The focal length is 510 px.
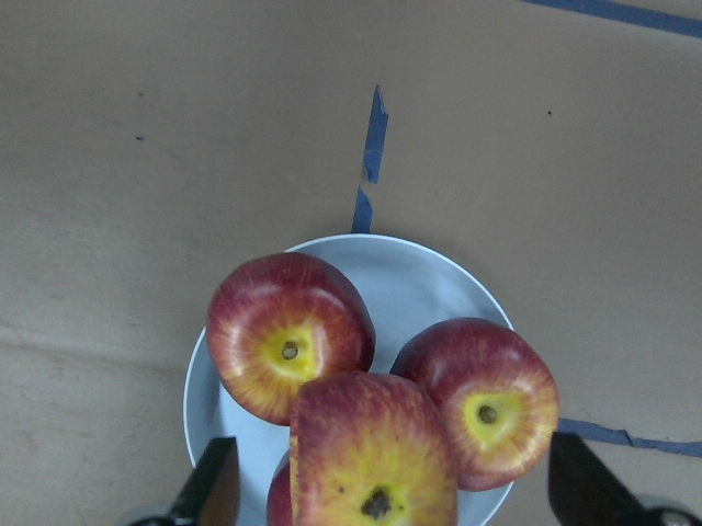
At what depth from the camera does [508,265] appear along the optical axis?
0.932 feet

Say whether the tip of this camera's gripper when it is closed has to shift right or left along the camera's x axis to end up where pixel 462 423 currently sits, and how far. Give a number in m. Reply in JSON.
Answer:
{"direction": "right", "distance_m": 0.034}

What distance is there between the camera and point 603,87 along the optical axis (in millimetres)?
283

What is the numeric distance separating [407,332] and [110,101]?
0.204 meters

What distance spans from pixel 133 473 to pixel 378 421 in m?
0.188

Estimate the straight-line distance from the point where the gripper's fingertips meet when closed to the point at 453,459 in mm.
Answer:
25

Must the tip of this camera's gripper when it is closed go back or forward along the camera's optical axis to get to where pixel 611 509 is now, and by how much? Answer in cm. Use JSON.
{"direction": "back", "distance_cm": 5.0}

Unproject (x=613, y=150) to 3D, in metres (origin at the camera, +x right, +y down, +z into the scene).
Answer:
(0.146, -0.064, 0.284)

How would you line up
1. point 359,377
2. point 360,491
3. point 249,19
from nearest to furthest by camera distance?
point 360,491
point 359,377
point 249,19

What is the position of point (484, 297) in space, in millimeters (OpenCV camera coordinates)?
(69, 17, 266)

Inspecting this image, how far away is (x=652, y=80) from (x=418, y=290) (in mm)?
177

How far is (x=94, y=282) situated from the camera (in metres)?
0.276

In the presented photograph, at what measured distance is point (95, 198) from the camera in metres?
0.275

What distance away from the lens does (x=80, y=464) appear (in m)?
0.279

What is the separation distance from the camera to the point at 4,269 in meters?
0.274

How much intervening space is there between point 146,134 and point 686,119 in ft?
0.982

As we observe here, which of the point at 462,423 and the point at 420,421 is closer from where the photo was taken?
the point at 420,421

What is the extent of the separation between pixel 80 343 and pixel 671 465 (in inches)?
13.45

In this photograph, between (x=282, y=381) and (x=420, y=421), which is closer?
(x=420, y=421)

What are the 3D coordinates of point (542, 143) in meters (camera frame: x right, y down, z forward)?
(0.106, -0.068, 0.283)

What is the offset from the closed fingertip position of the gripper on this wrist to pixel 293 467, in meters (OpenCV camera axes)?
(-0.031, 0.006, 0.001)

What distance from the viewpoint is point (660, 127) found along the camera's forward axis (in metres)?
0.285

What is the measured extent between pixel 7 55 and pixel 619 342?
0.371 m

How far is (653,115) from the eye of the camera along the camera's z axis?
11.19 inches

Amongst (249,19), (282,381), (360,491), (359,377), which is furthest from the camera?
(249,19)

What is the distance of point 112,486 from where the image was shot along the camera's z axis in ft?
0.918
